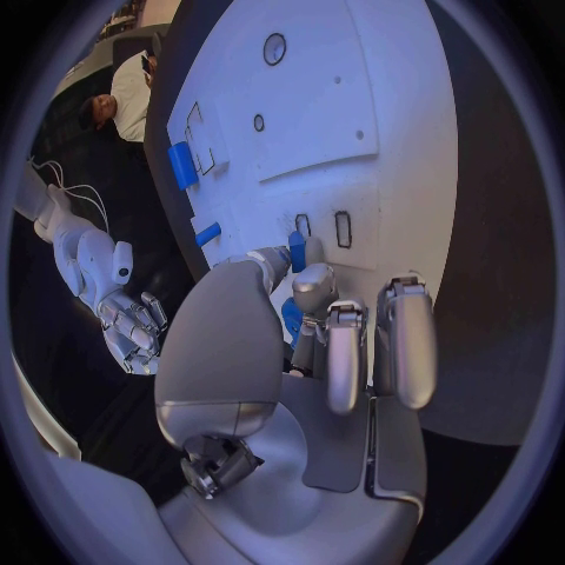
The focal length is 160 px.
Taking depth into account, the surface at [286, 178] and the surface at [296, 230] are 1.5 inches apart.
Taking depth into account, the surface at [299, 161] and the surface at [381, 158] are 2.3 inches apart.
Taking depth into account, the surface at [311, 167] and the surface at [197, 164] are 7.0 inches apart.
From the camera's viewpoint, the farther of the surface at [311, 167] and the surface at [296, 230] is the surface at [296, 230].
